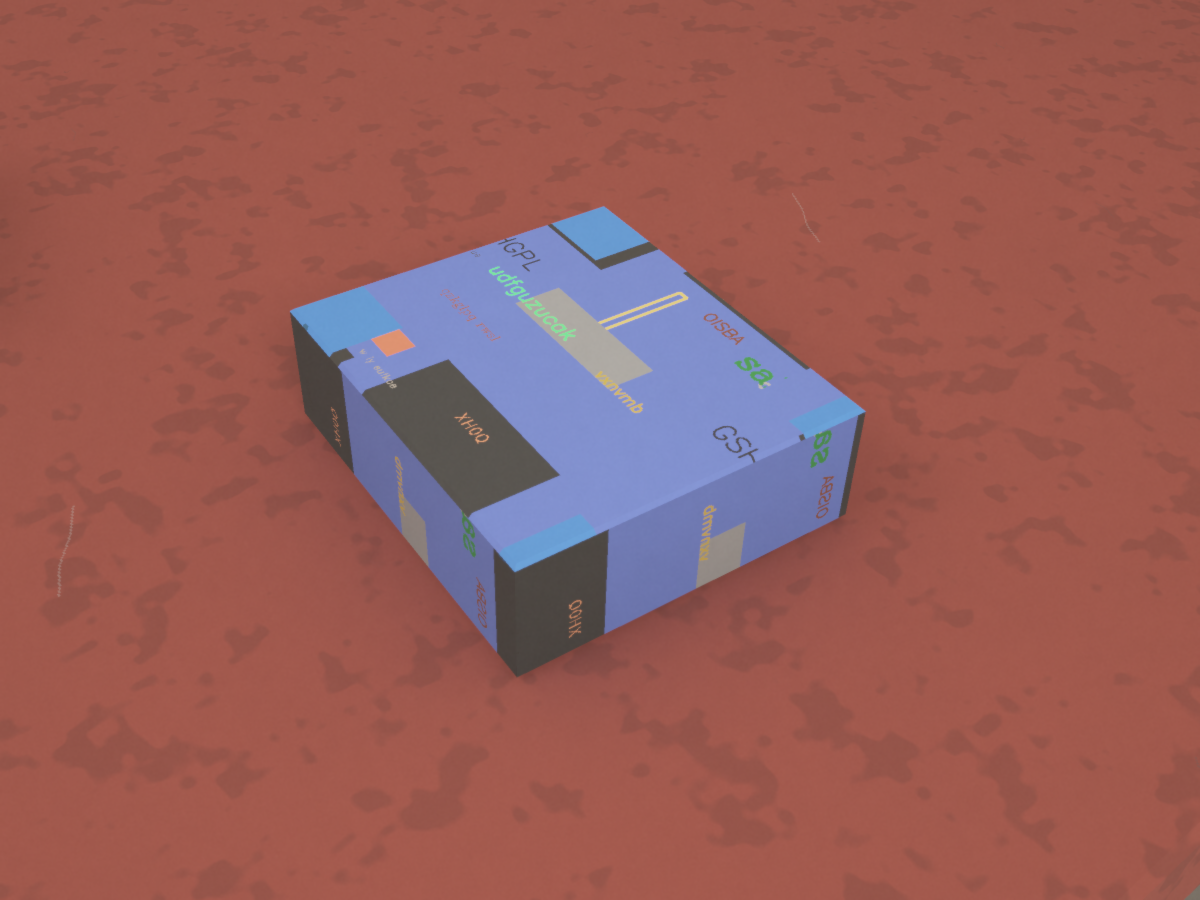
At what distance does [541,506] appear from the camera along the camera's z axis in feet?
0.742

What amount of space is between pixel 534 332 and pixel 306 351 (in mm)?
45

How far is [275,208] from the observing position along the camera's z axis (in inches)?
13.67

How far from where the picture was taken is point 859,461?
10.97 inches

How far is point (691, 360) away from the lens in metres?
0.258

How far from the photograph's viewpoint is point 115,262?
327 mm

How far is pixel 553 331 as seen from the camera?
26.4cm

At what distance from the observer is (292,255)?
1.086 ft

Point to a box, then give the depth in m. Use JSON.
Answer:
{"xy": [572, 428], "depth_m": 0.242}

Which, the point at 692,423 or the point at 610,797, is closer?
the point at 610,797

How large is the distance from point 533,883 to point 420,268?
129 millimetres

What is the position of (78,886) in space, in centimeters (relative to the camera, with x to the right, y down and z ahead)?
(-7.7, 6.4, 20.2)

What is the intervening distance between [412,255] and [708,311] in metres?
0.094

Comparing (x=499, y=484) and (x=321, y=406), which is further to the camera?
(x=321, y=406)

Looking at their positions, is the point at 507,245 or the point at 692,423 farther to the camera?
the point at 507,245

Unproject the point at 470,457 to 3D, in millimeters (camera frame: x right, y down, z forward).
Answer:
(-22, 1, 235)

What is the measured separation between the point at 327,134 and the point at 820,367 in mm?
160

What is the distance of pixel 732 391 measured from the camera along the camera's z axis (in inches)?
9.88
